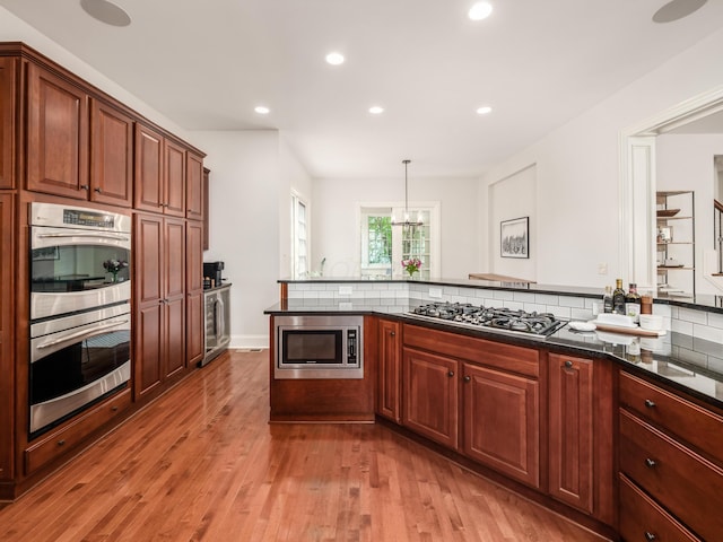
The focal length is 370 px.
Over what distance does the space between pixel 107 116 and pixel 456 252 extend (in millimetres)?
6238

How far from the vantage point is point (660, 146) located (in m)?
4.71

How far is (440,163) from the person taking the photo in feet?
20.5

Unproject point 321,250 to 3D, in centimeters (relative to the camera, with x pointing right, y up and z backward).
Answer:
(-81, 42, -745)

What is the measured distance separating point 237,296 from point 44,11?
3116mm

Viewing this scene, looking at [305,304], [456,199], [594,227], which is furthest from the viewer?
[456,199]

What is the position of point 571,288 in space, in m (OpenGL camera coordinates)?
(1.40, -0.12, -2.44)

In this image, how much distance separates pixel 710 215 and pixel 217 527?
20.2ft

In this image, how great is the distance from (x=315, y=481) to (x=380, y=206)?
602 cm

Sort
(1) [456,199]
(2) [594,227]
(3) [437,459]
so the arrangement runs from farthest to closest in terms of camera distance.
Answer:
(1) [456,199] → (2) [594,227] → (3) [437,459]

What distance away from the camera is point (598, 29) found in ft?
8.28

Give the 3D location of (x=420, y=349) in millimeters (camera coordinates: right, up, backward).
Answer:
(373, -494, -2307)

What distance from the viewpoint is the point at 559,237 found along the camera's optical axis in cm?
451

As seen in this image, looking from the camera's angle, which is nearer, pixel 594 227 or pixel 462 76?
pixel 462 76

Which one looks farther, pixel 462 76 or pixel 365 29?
pixel 462 76

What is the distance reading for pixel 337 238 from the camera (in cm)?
746

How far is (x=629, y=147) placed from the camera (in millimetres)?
3367

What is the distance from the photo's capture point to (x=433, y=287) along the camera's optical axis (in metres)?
2.96

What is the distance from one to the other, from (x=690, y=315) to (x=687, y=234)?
3950 millimetres

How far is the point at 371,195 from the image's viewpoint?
7.46 meters

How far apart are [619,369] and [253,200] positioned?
4189 millimetres

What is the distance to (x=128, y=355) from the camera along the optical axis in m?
2.69
